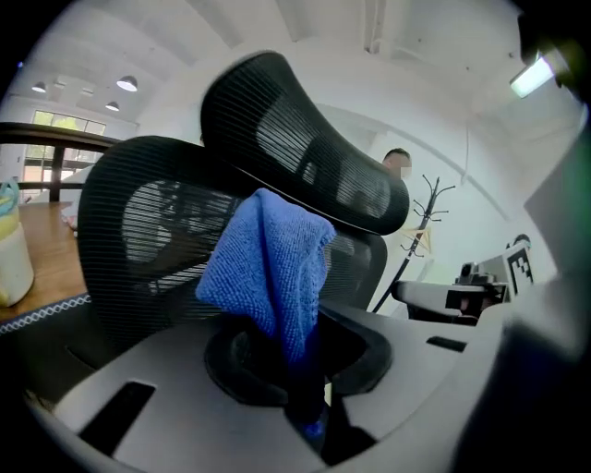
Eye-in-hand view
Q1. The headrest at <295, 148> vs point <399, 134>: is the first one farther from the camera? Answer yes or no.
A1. no

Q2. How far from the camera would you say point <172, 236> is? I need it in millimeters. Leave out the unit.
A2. 97

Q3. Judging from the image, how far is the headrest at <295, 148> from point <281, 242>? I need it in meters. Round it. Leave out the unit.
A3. 0.12

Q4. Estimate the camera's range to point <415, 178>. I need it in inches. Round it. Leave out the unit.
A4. 43

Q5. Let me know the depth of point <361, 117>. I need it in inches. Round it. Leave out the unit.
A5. 45

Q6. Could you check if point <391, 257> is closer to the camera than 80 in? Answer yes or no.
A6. yes

